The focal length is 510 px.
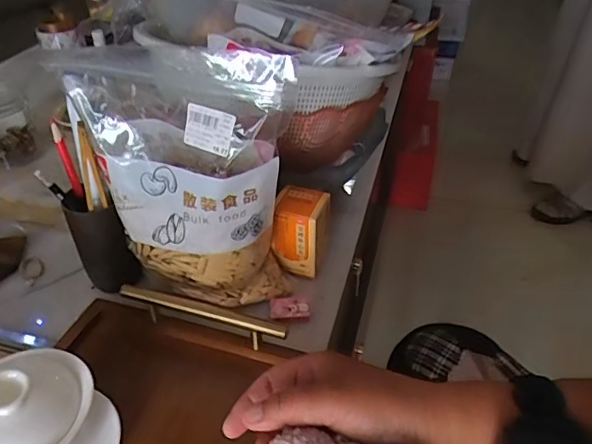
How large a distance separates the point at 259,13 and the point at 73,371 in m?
0.293

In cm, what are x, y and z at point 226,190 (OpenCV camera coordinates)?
(-5.2, -2.3, 38.0)

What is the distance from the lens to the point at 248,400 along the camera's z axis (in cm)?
33.4

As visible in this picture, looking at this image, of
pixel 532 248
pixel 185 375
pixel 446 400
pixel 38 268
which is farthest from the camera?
pixel 532 248

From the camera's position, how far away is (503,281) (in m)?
1.415

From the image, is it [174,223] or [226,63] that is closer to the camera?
[226,63]

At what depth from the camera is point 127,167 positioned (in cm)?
39.6

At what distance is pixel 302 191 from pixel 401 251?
0.880m

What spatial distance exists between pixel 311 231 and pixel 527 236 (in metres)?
1.133

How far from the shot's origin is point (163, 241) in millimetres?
417

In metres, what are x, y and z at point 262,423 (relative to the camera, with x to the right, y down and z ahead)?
(-0.021, 0.123, 0.311)

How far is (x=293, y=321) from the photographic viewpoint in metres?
0.463

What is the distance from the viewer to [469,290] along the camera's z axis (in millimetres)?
1438

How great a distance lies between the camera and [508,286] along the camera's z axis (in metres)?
1.445

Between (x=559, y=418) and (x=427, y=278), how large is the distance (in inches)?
44.42

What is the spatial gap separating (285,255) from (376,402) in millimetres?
215

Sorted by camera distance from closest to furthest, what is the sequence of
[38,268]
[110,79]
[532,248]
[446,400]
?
[446,400] → [110,79] → [38,268] → [532,248]

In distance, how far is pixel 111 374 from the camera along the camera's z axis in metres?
0.448

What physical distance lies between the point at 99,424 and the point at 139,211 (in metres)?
0.160

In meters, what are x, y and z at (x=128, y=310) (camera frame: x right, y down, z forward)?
(-0.150, 0.079, 0.455)

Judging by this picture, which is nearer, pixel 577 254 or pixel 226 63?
pixel 226 63

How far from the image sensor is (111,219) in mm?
442
